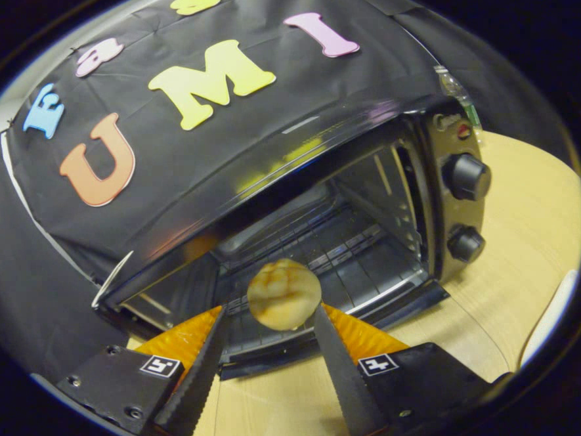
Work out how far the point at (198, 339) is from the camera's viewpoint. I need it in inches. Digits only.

3.4

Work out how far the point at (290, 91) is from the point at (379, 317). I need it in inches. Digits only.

26.2

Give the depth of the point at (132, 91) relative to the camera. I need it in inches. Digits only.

16.6

